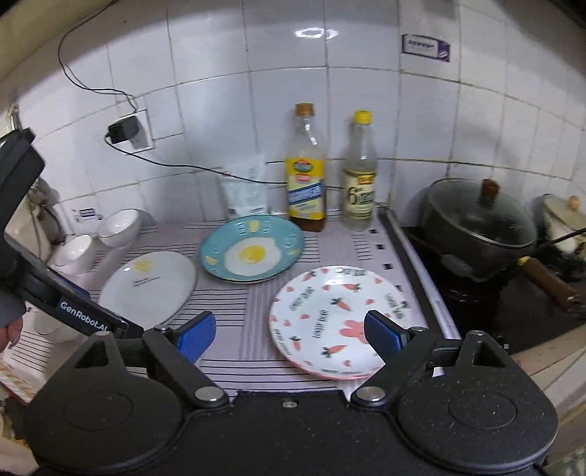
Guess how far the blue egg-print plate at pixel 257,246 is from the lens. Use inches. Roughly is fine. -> 21 in
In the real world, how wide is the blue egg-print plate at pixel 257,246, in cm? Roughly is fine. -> 19 cm
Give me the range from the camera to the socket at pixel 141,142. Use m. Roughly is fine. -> 0.51 m
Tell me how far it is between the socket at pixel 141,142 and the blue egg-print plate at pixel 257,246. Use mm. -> 349 mm
